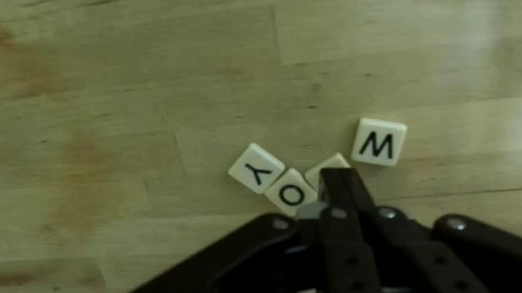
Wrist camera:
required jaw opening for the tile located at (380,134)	2.0cm
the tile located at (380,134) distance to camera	17.1cm
